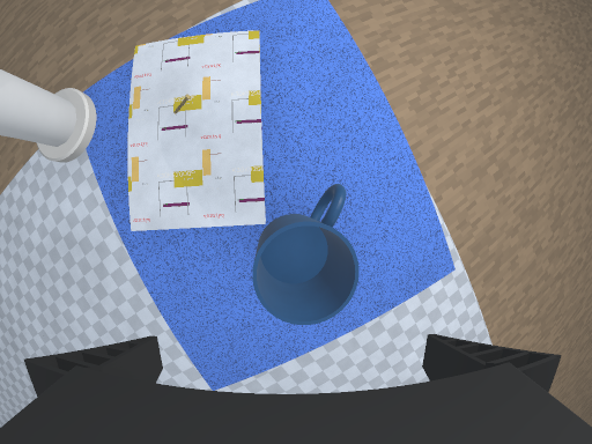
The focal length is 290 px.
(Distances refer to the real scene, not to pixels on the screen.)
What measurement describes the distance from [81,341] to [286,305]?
0.29 meters

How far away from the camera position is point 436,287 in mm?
331

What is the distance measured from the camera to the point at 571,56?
39.65 inches

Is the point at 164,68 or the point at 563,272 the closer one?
the point at 164,68

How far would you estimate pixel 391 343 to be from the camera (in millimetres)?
331

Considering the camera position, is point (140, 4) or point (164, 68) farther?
point (140, 4)

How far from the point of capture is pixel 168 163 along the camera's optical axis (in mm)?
260

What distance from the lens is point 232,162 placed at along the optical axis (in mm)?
266

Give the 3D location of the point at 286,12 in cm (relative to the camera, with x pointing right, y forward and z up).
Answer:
(-1.2, 28.7, 24.8)

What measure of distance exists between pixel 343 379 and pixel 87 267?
0.34 meters

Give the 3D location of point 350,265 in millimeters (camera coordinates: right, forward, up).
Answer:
(42, 220, -33)

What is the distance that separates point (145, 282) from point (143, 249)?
0.127ft

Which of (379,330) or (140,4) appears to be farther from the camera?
(140,4)

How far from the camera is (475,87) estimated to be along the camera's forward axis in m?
0.95

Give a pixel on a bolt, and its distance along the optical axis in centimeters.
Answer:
(183, 103), 25.2 centimeters

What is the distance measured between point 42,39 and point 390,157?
1479mm

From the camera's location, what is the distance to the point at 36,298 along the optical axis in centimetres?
28.2

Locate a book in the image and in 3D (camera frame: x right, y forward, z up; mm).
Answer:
(202, 138), at (-88, 261, 79)

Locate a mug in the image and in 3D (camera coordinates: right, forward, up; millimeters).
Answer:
(306, 264), at (12, 308, -45)

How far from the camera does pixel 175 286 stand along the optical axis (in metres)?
0.30
